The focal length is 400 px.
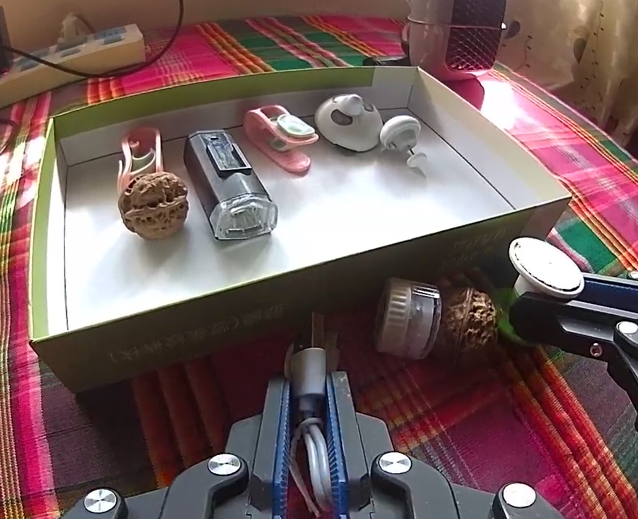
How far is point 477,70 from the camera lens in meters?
0.346

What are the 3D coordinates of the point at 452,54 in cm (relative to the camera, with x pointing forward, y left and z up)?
(31.2, -11.9, 18.3)

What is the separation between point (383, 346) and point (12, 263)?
17.0 centimetres

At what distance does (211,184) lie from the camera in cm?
16.8

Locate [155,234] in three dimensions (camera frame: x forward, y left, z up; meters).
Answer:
(0.158, 0.068, 0.011)

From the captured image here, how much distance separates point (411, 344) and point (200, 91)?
0.571 ft

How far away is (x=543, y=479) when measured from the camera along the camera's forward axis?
4.53 inches

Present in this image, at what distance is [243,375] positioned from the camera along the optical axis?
5.23 inches

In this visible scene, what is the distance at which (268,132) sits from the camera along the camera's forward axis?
0.211 meters

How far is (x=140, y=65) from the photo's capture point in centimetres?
31.7

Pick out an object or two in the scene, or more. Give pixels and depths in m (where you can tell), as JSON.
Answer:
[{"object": "pink clip", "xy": [279, 139], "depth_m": 0.210}, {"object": "grey cable plug", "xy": [309, 369]}, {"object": "green box", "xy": [240, 316], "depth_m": 0.124}, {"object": "brown walnut", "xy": [153, 202], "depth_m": 0.152}]

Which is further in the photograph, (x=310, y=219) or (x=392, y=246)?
(x=310, y=219)

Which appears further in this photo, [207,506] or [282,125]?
[282,125]

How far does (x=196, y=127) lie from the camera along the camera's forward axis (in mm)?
220

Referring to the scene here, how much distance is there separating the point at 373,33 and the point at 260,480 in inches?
19.83

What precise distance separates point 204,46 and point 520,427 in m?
0.407

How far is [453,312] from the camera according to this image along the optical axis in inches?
5.33

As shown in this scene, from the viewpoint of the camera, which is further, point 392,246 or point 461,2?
point 461,2
